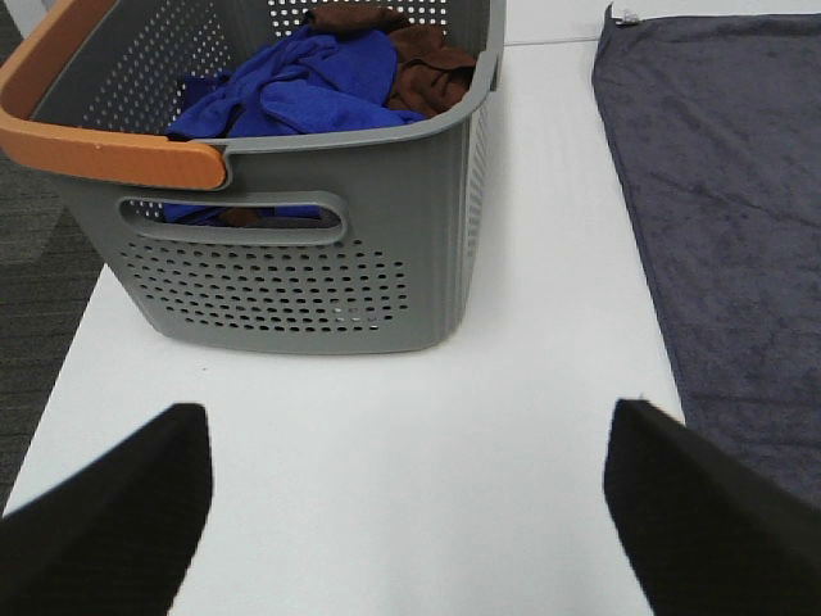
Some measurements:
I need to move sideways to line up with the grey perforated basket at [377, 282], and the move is 14 mm to the left.
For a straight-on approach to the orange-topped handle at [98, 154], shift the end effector 142 mm to the left and 21 mm up.
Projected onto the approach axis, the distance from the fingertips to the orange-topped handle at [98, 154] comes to 200 mm.
